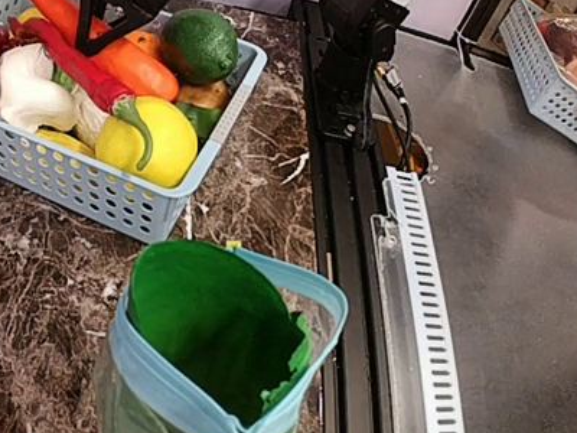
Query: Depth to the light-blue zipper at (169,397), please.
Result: Approximately 9.7 centimetres
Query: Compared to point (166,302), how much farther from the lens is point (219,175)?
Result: Approximately 32.6 centimetres
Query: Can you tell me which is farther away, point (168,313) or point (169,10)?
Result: Point (169,10)
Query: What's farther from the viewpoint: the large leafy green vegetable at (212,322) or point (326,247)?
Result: Point (326,247)
